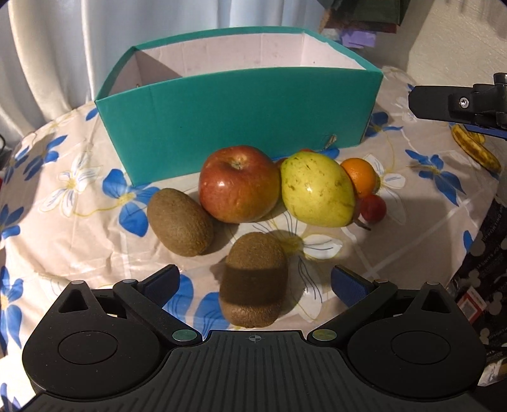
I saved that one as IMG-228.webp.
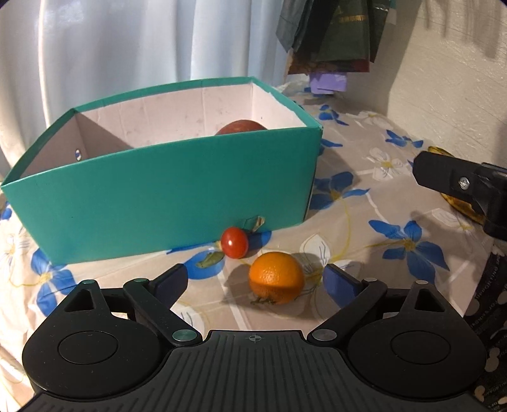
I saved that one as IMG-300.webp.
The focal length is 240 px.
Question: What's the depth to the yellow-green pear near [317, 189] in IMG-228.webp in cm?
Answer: 17.1 centimeters

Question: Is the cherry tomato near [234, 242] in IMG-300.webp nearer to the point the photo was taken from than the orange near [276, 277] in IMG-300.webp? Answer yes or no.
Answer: no

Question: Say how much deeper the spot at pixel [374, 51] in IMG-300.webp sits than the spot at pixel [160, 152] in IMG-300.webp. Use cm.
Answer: 19.3 centimeters

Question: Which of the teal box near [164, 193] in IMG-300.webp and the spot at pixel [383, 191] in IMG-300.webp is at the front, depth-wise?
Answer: the teal box near [164, 193] in IMG-300.webp

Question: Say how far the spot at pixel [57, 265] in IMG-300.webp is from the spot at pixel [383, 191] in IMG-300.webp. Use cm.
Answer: 41.1 centimeters

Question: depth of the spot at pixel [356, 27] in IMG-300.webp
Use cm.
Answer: 28.9 centimeters

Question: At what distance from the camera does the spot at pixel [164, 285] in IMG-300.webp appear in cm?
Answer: 10.2 centimeters

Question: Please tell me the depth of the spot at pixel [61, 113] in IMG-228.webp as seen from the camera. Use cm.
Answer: 34.8 centimeters

